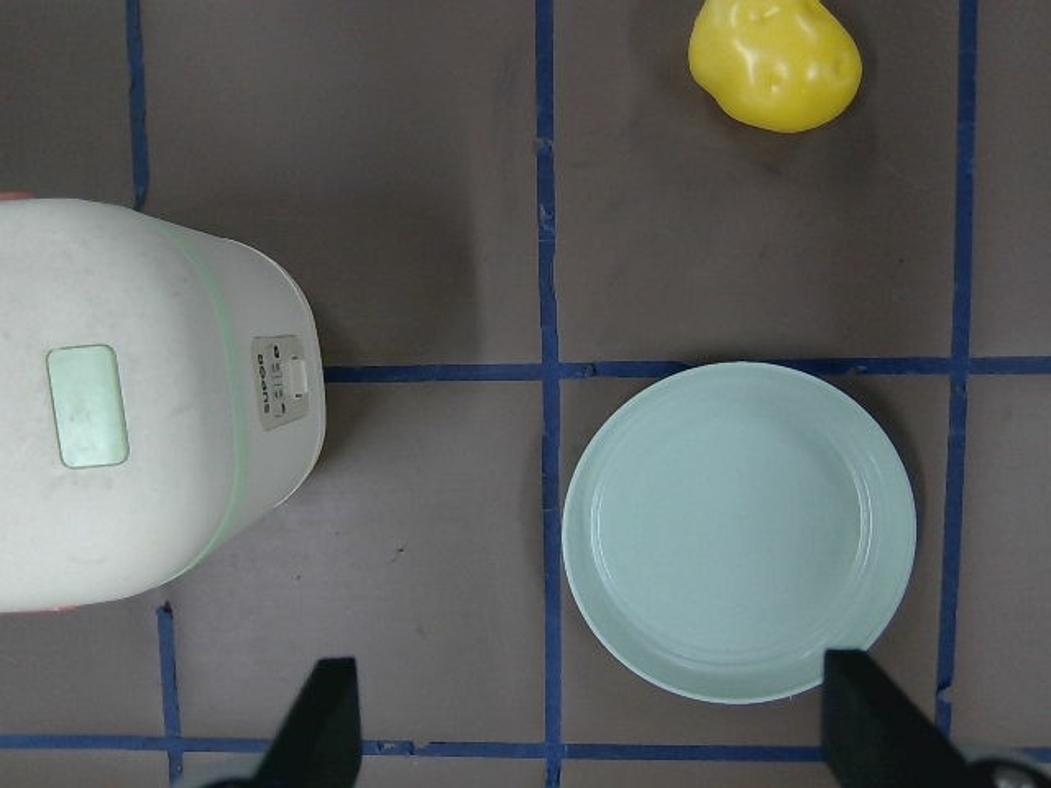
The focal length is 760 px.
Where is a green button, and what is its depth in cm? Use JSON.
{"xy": [86, 381], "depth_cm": 28.1}
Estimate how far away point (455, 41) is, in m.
0.442
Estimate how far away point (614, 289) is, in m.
0.452
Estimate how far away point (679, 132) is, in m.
0.441
